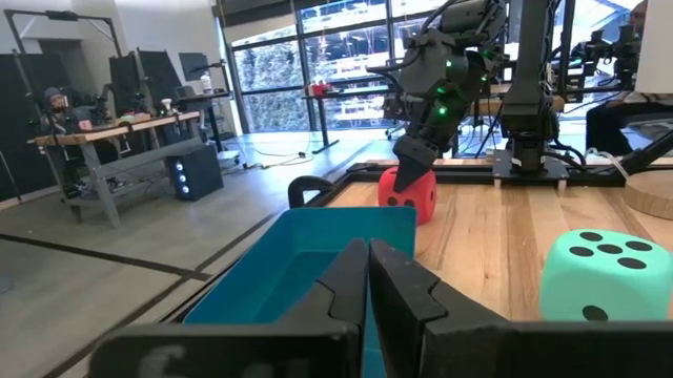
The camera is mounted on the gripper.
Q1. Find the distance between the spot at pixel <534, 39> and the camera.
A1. It's 57.1 cm away.

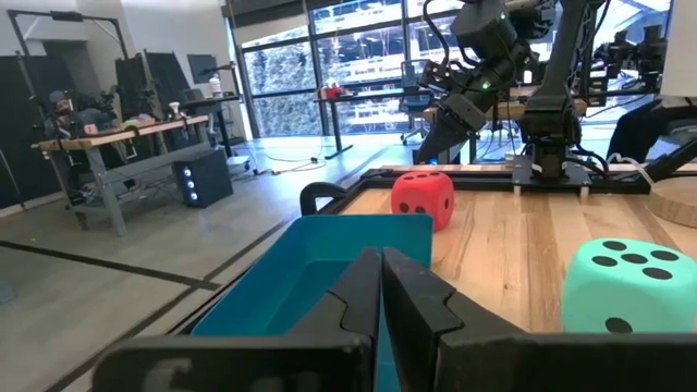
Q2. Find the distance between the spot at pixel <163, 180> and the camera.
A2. It's 395.2 cm away.

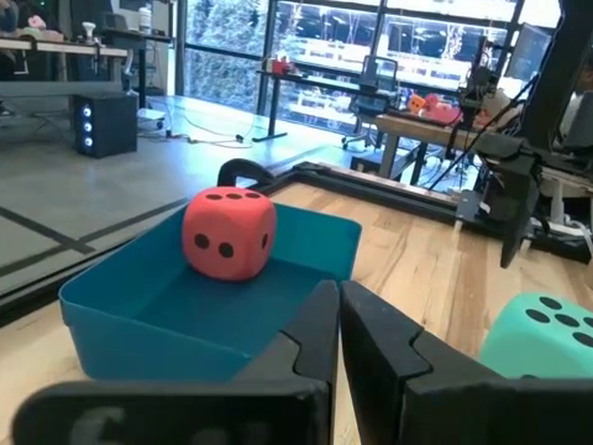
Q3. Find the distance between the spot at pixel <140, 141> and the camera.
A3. It's 403.8 cm away.

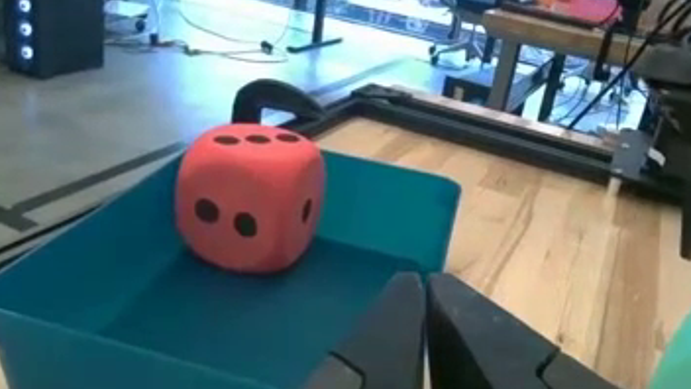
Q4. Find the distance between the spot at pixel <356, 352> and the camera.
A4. It's 7.6 cm away.

